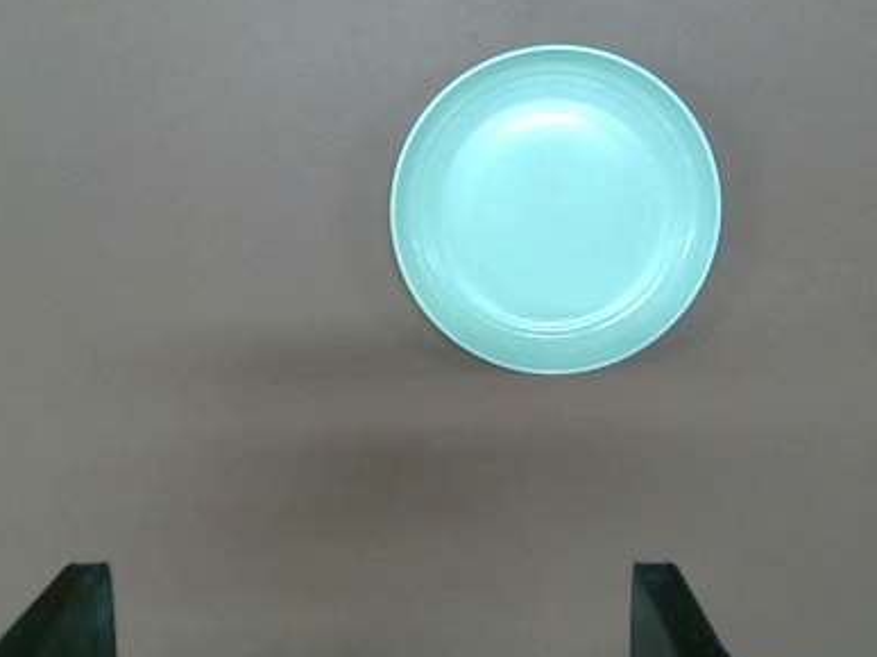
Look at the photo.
**Estimate the distance from the camera to the green plate.**
53.8 centimetres

**Do you know how wide the green plate is?**
19.6 centimetres

